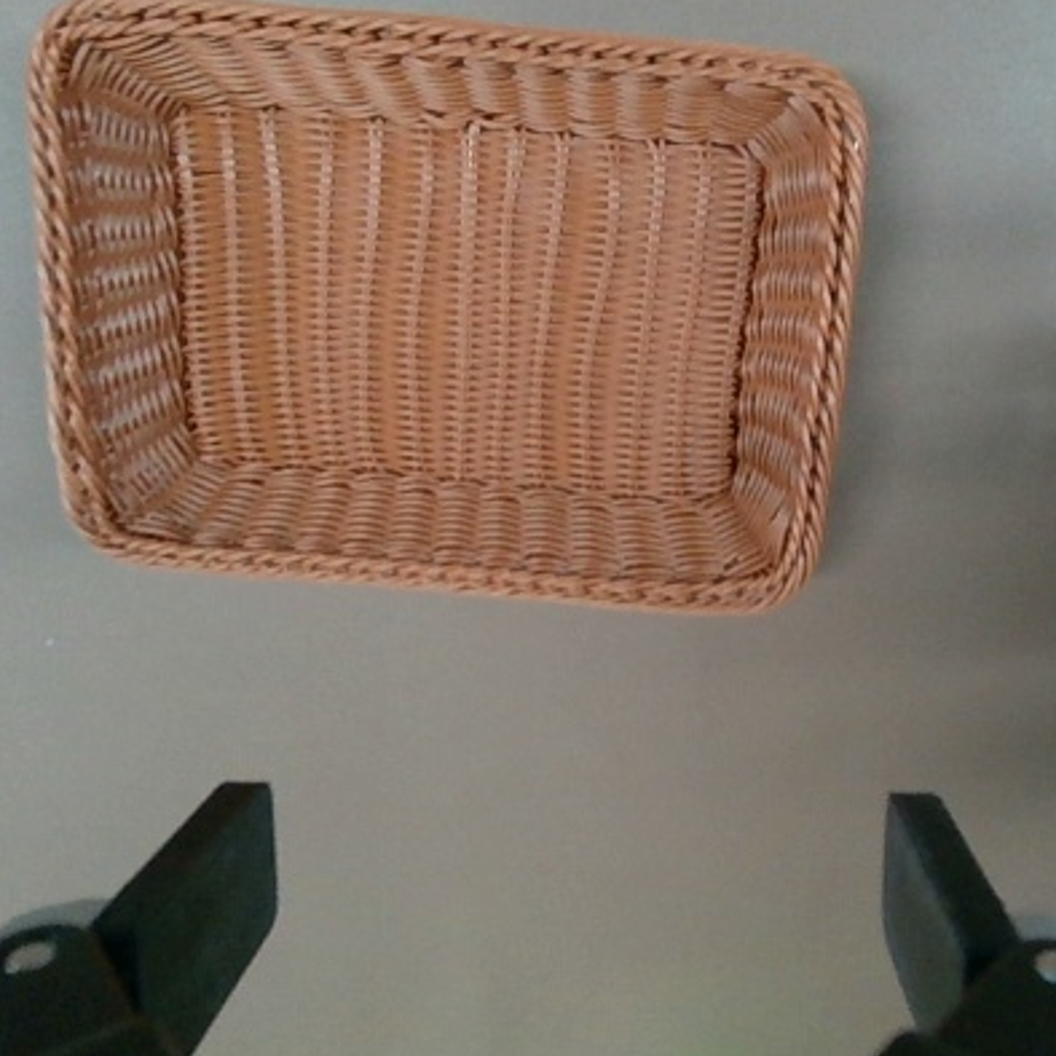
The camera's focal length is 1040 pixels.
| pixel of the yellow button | not visible |
| basket (x, y) | 451,298 |
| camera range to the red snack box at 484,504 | not in this picture |
